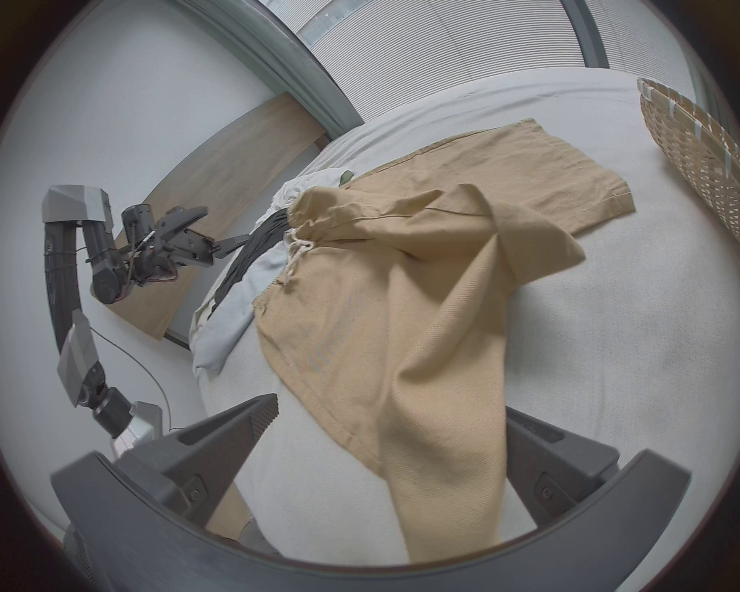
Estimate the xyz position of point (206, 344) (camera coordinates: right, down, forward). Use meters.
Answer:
(-0.324, 0.094, 0.325)

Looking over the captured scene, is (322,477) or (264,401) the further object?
(322,477)

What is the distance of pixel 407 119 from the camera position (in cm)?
47.8

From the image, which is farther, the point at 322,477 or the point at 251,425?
the point at 322,477

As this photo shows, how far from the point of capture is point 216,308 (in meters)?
0.394

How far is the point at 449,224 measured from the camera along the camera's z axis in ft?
0.383

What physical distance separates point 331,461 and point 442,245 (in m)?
0.178

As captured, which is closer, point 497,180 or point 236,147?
point 497,180

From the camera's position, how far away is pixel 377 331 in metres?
0.165

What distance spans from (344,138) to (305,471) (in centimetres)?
124.4

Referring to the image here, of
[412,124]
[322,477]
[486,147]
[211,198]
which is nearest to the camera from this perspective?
[322,477]

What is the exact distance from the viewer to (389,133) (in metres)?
0.477

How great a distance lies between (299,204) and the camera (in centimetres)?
31.0

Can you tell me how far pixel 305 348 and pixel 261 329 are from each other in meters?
0.097

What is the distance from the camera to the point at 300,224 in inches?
13.21

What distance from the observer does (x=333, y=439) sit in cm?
13.5

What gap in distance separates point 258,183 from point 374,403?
1.122 metres

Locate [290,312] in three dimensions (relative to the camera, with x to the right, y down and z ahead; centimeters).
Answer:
(-10.3, 2.0, 25.2)

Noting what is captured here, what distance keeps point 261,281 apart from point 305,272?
152 millimetres

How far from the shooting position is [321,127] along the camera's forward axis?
108.3 centimetres

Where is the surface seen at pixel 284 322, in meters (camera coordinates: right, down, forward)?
(-0.109, 0.032, 0.244)

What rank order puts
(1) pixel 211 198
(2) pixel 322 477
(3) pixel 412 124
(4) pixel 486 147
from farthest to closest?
1. (1) pixel 211 198
2. (3) pixel 412 124
3. (4) pixel 486 147
4. (2) pixel 322 477

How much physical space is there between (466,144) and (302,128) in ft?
4.112
